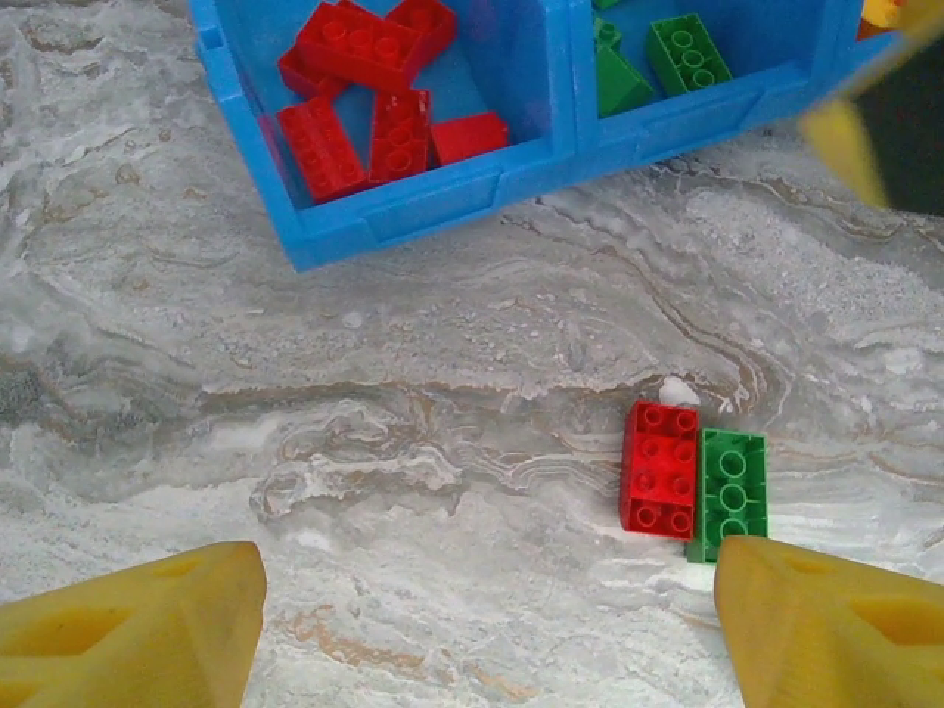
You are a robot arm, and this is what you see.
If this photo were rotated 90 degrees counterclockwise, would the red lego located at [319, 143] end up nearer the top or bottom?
Bottom
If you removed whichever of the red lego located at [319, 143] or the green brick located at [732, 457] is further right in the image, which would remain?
The red lego
